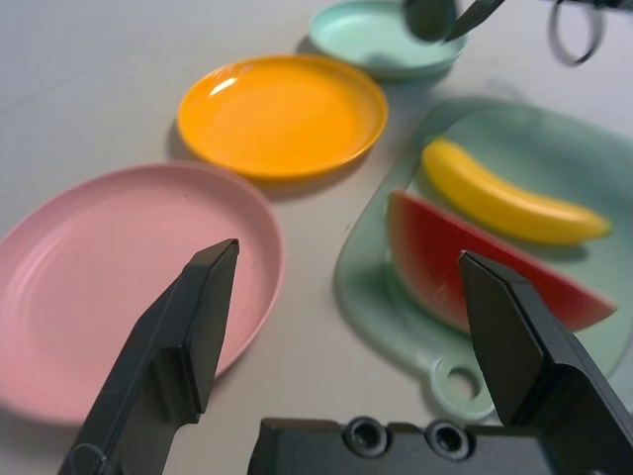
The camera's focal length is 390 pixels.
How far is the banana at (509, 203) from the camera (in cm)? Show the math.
True span ≈ 12.1 cm
Endpoints: (422, 160), (583, 241)
Span in pixels = √((583 − 422)² + (241 − 160)²) = 180 px
Distance = focal length × true span ÷ span in pixels = 390 × 12.1 ÷ 180 = 26.2 cm
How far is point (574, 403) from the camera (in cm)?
7.7
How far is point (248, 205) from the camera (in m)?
0.274
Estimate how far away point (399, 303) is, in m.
0.237
